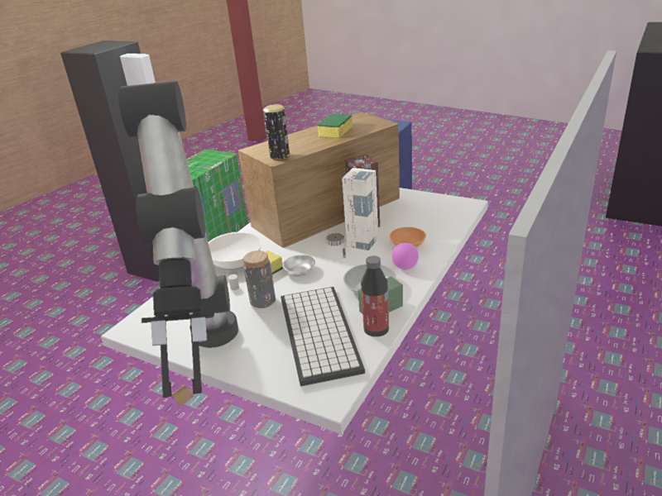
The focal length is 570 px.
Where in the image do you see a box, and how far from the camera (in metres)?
(360, 208), 1.470 metres

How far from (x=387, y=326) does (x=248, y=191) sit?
2.053 feet

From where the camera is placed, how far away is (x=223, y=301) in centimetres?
118.2

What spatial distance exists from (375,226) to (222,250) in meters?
0.421

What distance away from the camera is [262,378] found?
3.716ft

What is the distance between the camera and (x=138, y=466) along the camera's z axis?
74.33 inches

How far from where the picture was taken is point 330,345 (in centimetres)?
117.8

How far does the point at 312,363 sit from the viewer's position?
1.134m

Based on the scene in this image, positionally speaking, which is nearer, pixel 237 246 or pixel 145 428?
pixel 237 246

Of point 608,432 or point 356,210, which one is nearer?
point 356,210

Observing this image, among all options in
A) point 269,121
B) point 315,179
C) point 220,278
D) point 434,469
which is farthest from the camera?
point 434,469

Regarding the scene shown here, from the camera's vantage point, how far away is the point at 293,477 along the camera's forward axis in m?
1.806

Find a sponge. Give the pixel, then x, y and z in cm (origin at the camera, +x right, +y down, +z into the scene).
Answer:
(334,126), at (1.0, -33.8, 158.1)

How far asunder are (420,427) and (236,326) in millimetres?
968

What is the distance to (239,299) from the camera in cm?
137.4

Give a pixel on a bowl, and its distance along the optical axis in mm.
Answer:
(232, 249), 1566 mm

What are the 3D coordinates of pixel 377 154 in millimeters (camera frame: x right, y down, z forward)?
(136, -273, 1657)

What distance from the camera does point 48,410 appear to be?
7.035ft

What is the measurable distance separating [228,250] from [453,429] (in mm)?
987

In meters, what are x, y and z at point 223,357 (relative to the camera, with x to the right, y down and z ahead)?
(-0.224, 0.230, 1.195)
